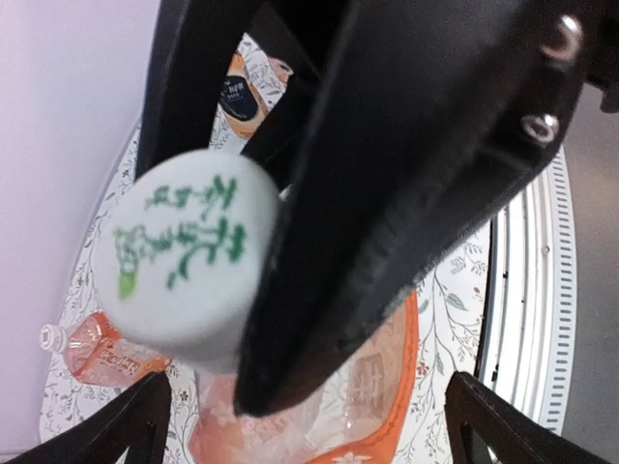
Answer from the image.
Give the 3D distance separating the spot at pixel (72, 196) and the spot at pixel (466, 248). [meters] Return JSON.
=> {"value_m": 0.701}
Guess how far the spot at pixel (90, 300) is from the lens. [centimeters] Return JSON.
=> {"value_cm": 51.0}
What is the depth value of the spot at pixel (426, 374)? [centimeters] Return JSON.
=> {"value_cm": 35.5}
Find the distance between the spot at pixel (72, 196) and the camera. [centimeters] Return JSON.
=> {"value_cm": 54.4}
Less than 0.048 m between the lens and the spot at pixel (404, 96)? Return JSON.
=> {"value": true}
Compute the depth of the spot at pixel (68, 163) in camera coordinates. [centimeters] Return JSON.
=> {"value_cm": 52.3}
